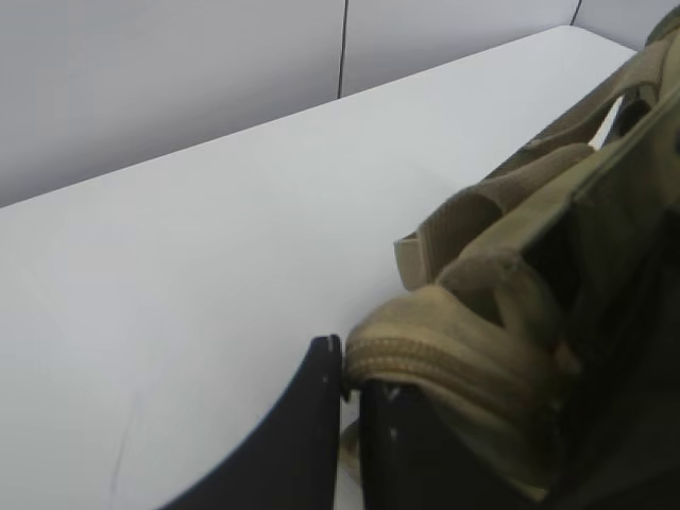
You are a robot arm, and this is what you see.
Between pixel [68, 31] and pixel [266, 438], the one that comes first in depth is pixel [266, 438].
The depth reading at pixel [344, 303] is 34 centimetres.
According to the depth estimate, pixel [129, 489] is 25 centimetres from the camera.
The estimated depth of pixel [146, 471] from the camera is 26 centimetres.
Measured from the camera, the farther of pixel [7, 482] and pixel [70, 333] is pixel [70, 333].
